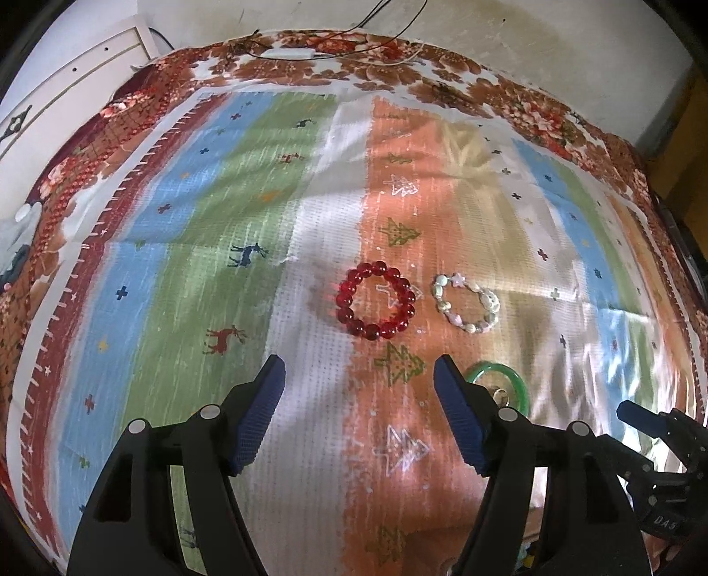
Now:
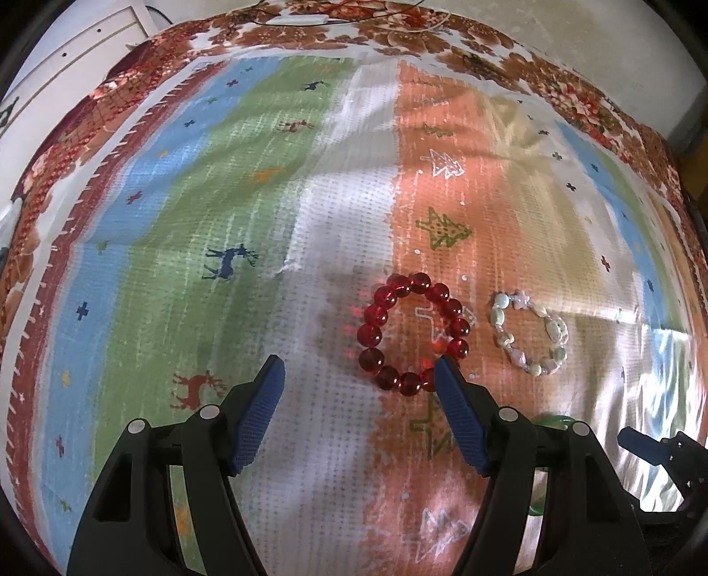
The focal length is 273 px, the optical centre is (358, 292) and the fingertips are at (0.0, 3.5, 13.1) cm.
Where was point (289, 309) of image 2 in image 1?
[290, 284]
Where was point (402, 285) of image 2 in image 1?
[367, 269]
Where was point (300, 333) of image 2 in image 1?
[297, 299]
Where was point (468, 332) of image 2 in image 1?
[414, 300]
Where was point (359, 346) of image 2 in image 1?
[337, 308]
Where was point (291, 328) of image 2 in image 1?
[291, 296]
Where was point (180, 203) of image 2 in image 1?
[206, 214]
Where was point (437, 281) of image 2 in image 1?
[392, 266]
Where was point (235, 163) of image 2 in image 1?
[246, 187]
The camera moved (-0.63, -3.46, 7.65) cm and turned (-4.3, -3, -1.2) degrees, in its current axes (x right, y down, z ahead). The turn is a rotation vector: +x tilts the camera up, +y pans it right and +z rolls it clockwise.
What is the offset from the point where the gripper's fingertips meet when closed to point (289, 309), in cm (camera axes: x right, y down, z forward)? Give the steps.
In image 1: (290, 284)
Lens distortion: small
Corrected for the turn = (290, 284) rotated by (4.3, 3, 1.2) degrees = (305, 262)
Parallax in y = 262 − 309 = -47 px
Pixels from centre = 262 − 292 = -30 px
Depth = (focal length × move down − pixels from centre × move ahead) / parallax = (273 × (-3.46) − (-30) × 7.65) / (-47) = (-944.58 − (-229.5)) / (-47) = -715.08 / (-47) = 15.2 cm
Right of the camera ≈ -4.0 cm
Down from the camera ≈ 1.0 cm
From the fingertips = (right, down, depth) − fingertips = (-4.0, 1.0, 15.2) − (0.0, 3.5, 13.1) = (-4.0, -2.5, 2.1) cm
If I closed now, would that point be between the fingertips? no
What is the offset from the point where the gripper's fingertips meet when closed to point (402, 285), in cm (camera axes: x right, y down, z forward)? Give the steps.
In image 1: (367, 269)
Lens distortion: small
Corrected for the turn = (367, 269) rotated by (4.3, 3, 1.2) degrees = (382, 248)
Parallax in y = 248 − 285 = -37 px
Pixels from centre = 248 − 292 = -44 px
Depth = (focal length × move down − pixels from centre × move ahead) / parallax = (273 × (-3.46) − (-44) × 7.65) / (-37) = (-944.58 − (-336.6)) / (-37) = -607.98 / (-37) = 16.4 cm
Right of the camera = (x − centre x) × depth / focal length = (402 − 358) × 16.4 / 273 = 2.6 cm
Down from the camera = (y − centre y) × depth / focal length = (285 − 292) × 16.4 / 273 = -0.4 cm
From the fingertips = (right, down, depth) − fingertips = (2.6, -0.4, 16.4) − (0.0, 3.5, 13.1) = (2.6, -3.9, 3.3) cm
If I closed now, would that point be between the fingertips? no
